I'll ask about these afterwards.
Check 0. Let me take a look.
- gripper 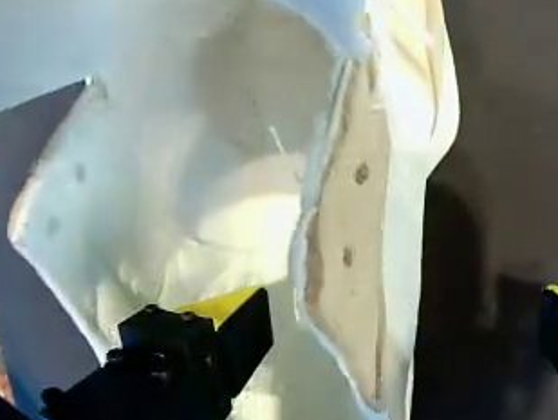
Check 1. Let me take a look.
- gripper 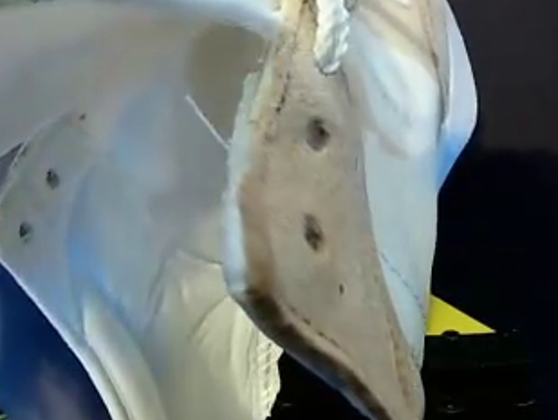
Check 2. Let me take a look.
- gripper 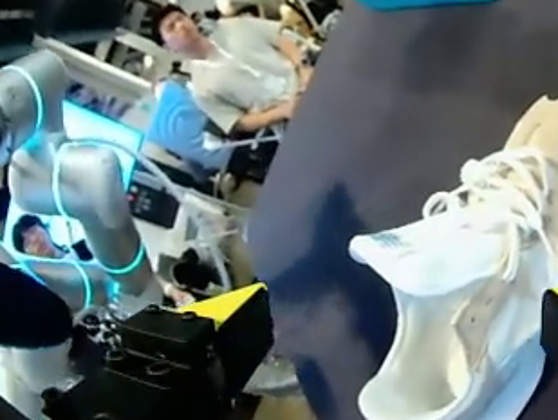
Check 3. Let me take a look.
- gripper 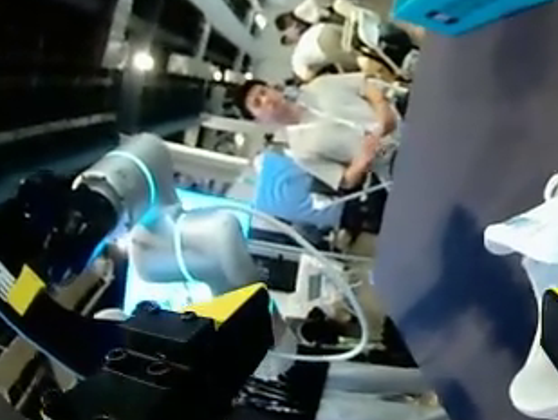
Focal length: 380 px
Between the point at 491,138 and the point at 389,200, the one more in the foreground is the point at 491,138.
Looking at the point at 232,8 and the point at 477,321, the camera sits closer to the point at 477,321.
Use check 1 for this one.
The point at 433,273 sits 13.7 centimetres from the camera.
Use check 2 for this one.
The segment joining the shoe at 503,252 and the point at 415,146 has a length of 28.8 centimetres.
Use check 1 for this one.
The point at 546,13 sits 11.4 centimetres from the camera.
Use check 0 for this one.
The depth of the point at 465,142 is 14.8 centimetres.
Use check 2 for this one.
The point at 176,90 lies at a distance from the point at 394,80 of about 287.6 centimetres.
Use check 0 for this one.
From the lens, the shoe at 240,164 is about 17.4 centimetres away.
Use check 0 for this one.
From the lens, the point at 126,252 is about 19.9 centimetres away.
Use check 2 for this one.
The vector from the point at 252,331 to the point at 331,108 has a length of 68.9 centimetres.
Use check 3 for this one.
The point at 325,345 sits 341.3 centimetres from the camera.
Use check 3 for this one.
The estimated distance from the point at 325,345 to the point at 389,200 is 274.6 centimetres.
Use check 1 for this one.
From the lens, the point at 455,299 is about 13.3 centimetres away.
